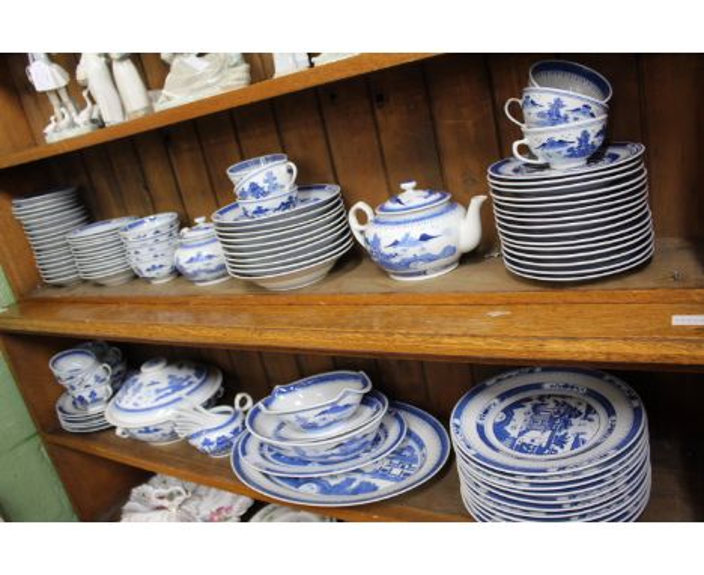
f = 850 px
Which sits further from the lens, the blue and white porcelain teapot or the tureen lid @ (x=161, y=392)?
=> the tureen lid
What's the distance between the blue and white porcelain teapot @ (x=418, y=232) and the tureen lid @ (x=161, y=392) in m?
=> roughly 0.72 meters
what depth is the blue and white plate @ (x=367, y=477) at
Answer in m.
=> roughly 1.42 meters
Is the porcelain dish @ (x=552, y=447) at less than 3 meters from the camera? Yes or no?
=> yes
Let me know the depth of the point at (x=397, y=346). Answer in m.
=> roughly 1.21 meters
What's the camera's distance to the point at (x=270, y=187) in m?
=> roughly 1.35 meters
